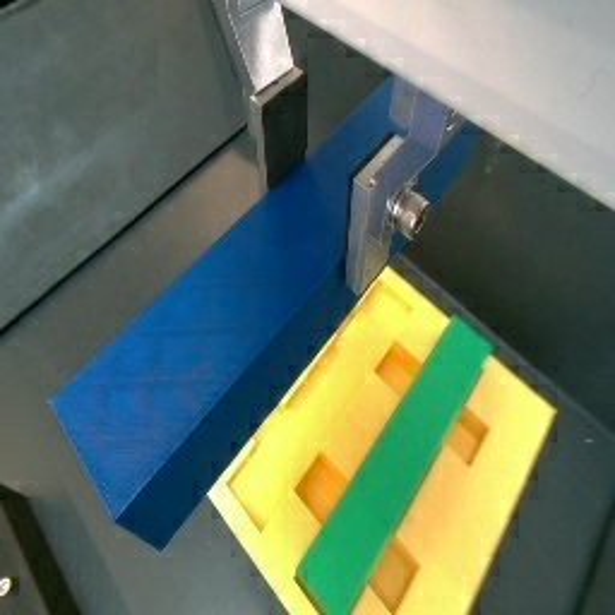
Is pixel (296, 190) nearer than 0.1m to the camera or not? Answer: No.
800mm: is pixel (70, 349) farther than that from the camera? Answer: No.
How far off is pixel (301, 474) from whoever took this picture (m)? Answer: 0.298
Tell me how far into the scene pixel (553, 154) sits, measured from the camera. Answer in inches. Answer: 2.4
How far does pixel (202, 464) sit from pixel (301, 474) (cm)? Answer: 19.0
